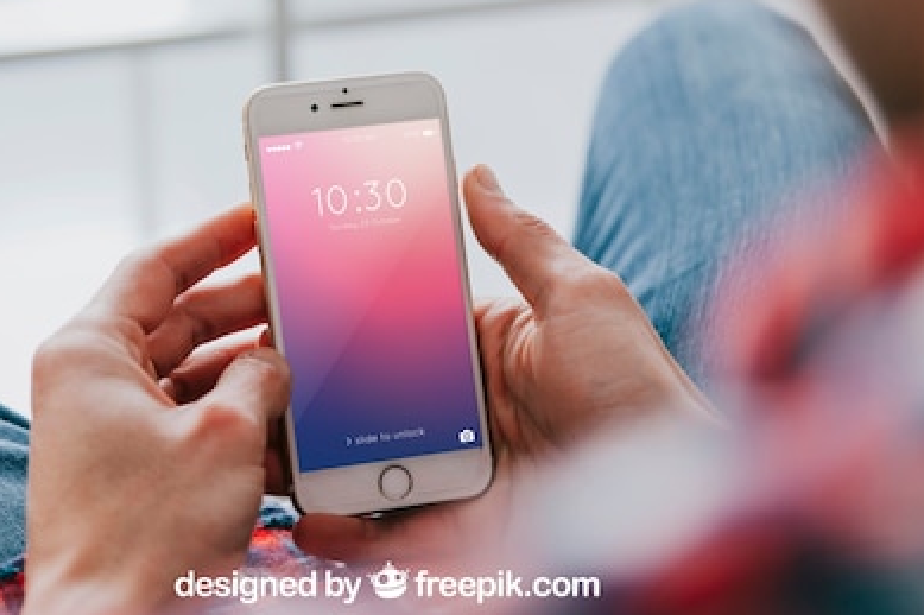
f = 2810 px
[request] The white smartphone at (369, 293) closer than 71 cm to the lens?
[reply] Nope.
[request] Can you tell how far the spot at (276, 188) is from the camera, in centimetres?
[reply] ~95.1 cm.
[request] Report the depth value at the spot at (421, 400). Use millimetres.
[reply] ~936 mm.
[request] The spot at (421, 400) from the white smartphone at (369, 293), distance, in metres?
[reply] ~0.040 m.
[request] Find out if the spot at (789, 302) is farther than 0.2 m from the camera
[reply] Yep.
